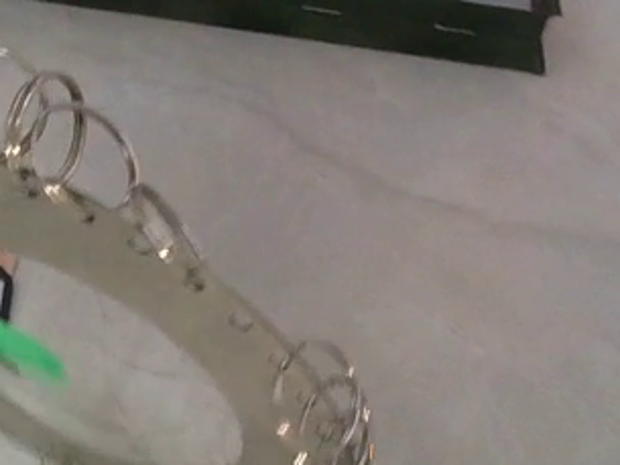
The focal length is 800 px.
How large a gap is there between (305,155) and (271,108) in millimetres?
44

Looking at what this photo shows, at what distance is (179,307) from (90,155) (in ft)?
0.877

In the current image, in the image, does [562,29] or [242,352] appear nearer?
[242,352]

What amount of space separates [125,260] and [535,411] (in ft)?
0.679

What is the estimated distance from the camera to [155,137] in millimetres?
409

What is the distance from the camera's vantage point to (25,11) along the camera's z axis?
493 mm

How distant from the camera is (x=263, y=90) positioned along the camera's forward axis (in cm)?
44.6

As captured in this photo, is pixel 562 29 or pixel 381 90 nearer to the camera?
pixel 381 90

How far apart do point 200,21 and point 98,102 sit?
0.099 meters

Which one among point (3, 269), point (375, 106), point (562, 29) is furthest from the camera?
point (562, 29)

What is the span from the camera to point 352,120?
1.411ft

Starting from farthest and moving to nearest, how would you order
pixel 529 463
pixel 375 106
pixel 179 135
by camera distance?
pixel 375 106
pixel 179 135
pixel 529 463

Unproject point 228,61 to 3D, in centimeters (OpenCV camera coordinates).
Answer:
(-4.7, -10.0, 46.5)

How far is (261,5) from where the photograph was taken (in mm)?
476

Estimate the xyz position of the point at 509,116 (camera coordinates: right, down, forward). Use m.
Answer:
(0.112, -0.065, 0.443)

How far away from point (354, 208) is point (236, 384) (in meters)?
0.229

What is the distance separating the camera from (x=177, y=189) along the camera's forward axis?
0.381 metres

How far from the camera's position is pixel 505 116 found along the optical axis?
1.452ft

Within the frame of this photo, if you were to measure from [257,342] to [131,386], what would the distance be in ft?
0.540

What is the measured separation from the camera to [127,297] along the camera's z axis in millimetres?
149

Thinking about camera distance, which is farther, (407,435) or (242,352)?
(407,435)

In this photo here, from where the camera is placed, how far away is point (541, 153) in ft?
1.375

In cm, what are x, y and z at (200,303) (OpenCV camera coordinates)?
(-2.0, 1.3, 14.6)
